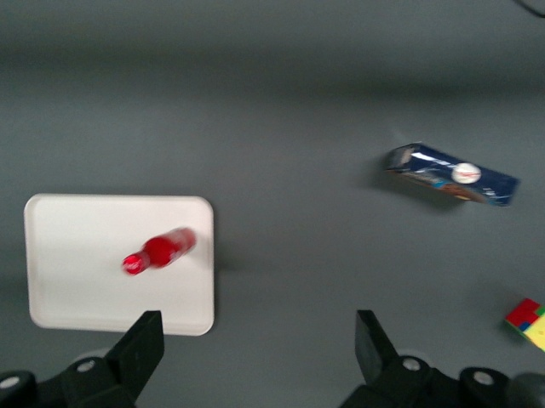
- Say whether the arm needs to shift left or right to align with the red bottle @ (159, 250).
- Left.
- What distance along the pointing axis separates the jaws from the red bottle @ (159, 250)? A rough figure will do. Say it as you would aloud.
- Three hundred thirty-three millimetres.
